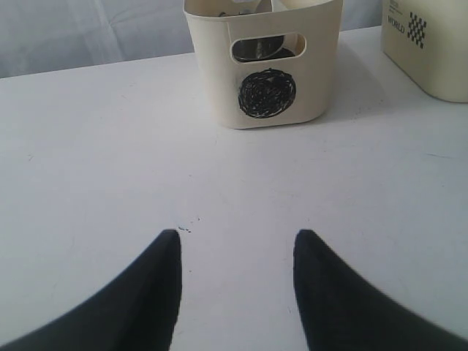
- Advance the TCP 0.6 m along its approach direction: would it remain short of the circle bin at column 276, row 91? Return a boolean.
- False
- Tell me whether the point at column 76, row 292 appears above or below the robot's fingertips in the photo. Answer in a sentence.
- In the photo, the point at column 76, row 292 is below the robot's fingertips.
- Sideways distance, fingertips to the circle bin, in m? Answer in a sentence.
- For the fingers to line up with the circle bin, the hand should shift 0.048 m right.
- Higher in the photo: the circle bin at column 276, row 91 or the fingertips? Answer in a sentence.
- The circle bin at column 276, row 91 is higher in the photo.
